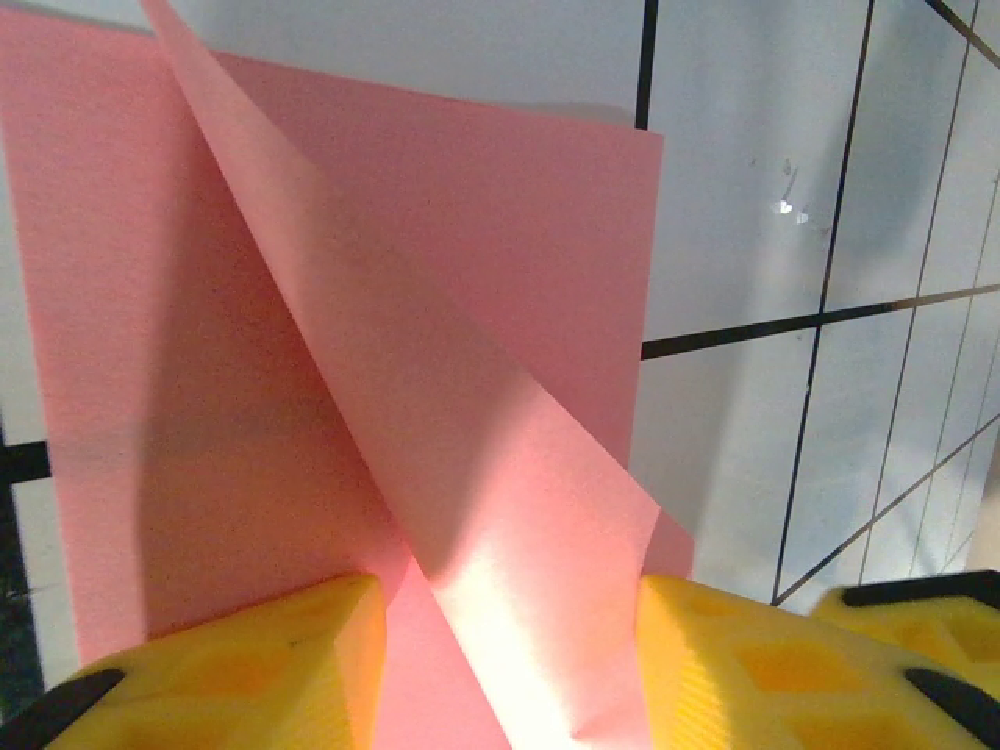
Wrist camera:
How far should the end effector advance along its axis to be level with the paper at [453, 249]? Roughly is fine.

about 2 cm

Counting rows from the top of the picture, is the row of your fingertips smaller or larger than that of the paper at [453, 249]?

larger

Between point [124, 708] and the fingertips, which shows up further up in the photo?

the fingertips

